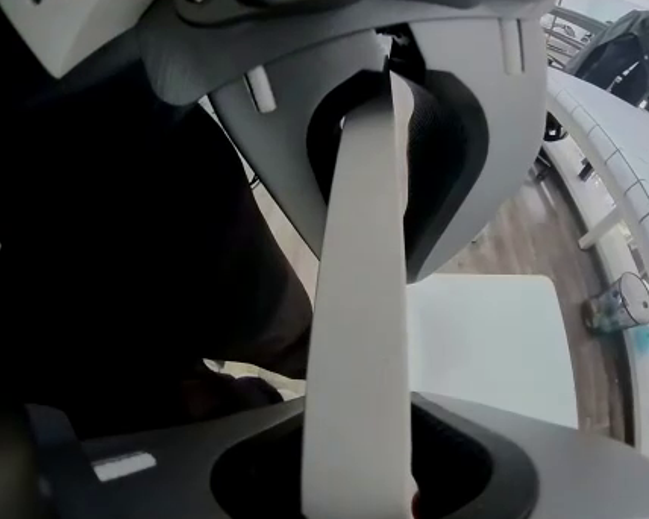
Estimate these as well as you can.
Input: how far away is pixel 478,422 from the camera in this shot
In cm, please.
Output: From the viewpoint of this photo, pixel 478,422 is 5.3 centimeters away.
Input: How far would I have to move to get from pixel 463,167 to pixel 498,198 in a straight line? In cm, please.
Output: The Euclidean distance from pixel 463,167 to pixel 498,198 measures 1.9 centimeters.
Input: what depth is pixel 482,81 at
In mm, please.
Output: The z-distance from the camera to pixel 482,81 is 42 millimeters.
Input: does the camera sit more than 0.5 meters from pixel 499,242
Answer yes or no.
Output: yes
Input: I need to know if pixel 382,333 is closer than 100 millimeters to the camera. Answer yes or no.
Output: yes
